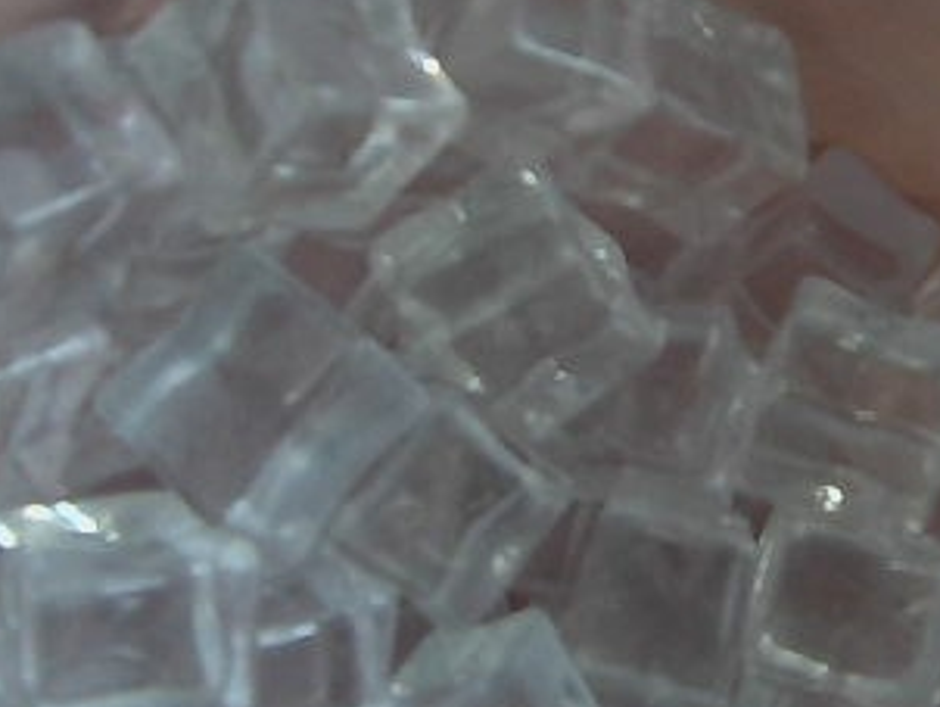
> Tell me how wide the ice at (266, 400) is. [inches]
Approx. 1.0 inches.
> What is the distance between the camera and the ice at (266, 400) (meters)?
Approx. 0.156 meters.
